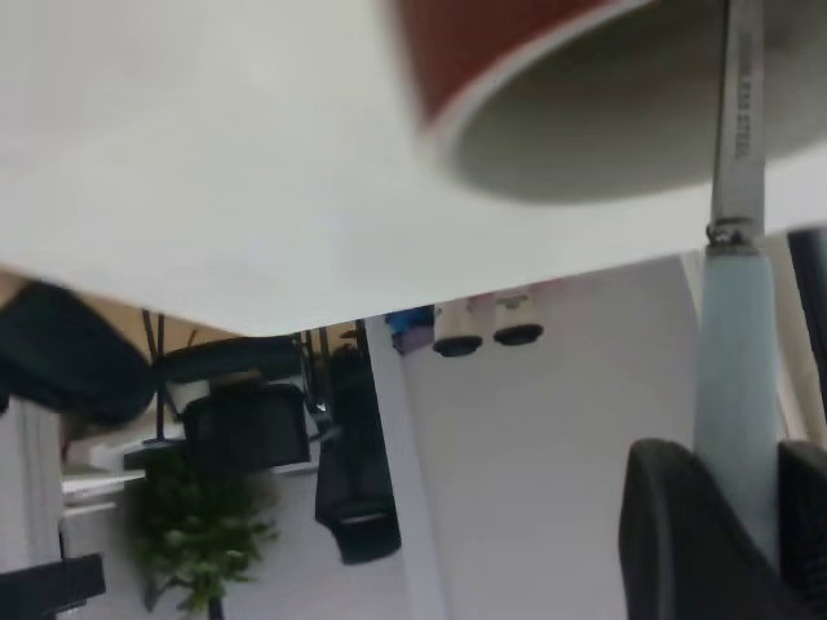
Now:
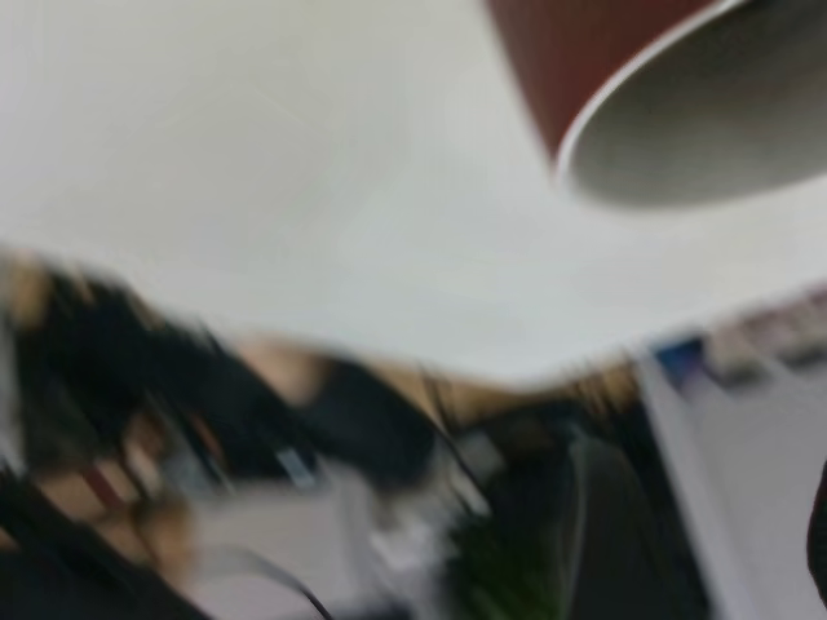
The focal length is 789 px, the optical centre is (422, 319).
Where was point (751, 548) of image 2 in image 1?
[443, 503]
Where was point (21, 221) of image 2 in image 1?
out of view
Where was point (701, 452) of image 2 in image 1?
[413, 412]
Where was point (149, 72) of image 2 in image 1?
out of view
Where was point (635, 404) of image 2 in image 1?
[354, 357]
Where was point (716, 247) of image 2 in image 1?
[485, 230]
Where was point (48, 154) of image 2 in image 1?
out of view
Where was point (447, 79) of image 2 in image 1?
out of view
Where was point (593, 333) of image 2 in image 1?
[349, 296]
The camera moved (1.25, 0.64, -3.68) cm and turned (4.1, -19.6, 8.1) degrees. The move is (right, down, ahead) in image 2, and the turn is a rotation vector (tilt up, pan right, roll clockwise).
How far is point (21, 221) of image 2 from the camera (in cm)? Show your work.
Match in image 1: out of view, so can't triangulate
Depth ≈ 32.0 cm
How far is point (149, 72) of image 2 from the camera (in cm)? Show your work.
Match in image 1: out of view, so can't triangulate
Depth ≈ 25.4 cm
